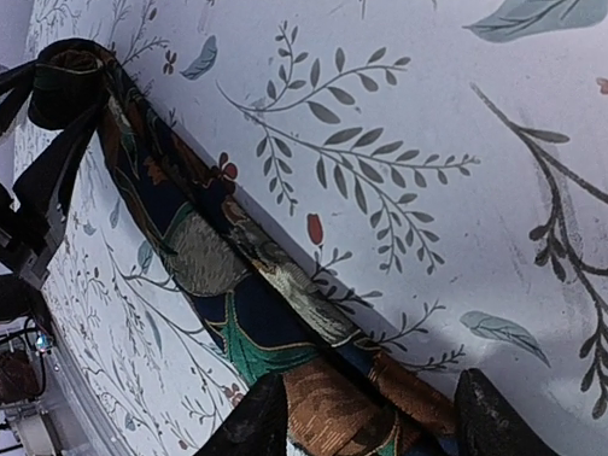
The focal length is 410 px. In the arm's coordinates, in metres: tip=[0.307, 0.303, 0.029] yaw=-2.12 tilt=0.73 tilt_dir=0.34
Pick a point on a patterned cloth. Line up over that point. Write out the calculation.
Patterned cloth: at (361, 411)
Going straight down, the gripper lands at: (395, 369)
Offset right in the image ≈ -0.007 m
Offset up in the image ≈ -0.013 m
Image right, in the arm's axes = (cos(yaw), sin(yaw)) = (cos(-2.12), sin(-2.12)) = (-0.522, -0.853)
Image up, in the arm's axes = (-sin(yaw), cos(yaw)) = (0.853, -0.522)
Move = offset right * image right + offset up * image up = -0.007 * (-0.522, -0.853) + (-0.013) * (0.853, -0.522) = (-0.007, 0.013) m
Goal = tip + move = (0.307, 0.303) + (-0.007, 0.013) = (0.300, 0.316) m
Distance to move = sqrt((-0.007)^2 + 0.013^2) = 0.015 m
Already lined up (within 0.02 m)? 0.015 < 0.02, so yes
